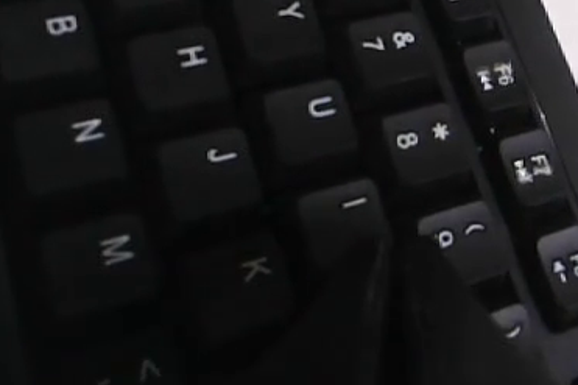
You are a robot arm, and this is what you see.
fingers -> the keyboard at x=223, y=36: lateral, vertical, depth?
30 mm to the left, 40 mm up, 32 mm forward
